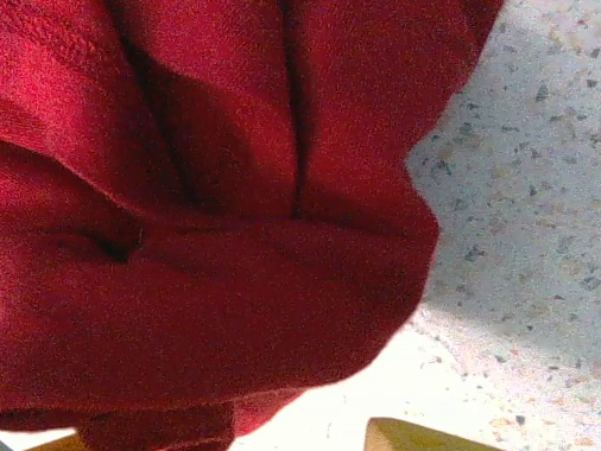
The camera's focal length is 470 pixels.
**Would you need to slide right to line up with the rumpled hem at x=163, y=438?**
no

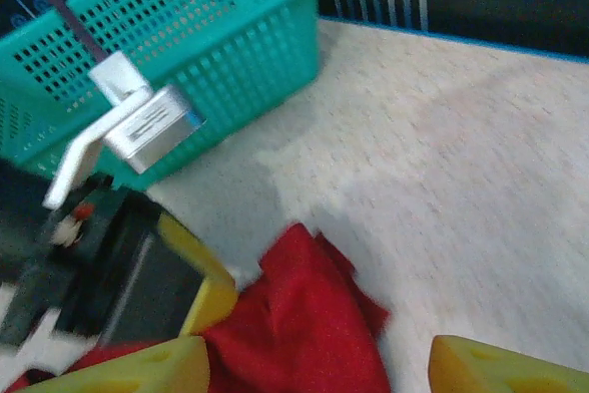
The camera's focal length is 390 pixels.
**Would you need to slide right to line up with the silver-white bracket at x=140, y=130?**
no

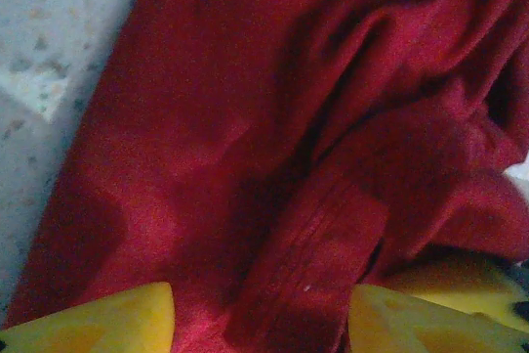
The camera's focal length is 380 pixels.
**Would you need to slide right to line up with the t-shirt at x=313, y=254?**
yes

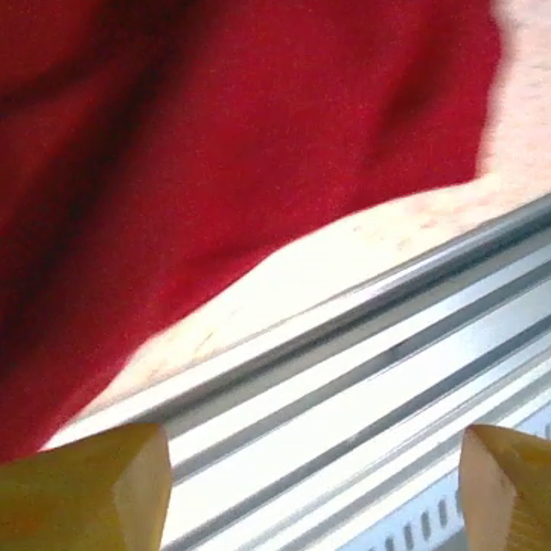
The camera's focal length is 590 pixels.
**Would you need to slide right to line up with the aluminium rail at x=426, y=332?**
yes

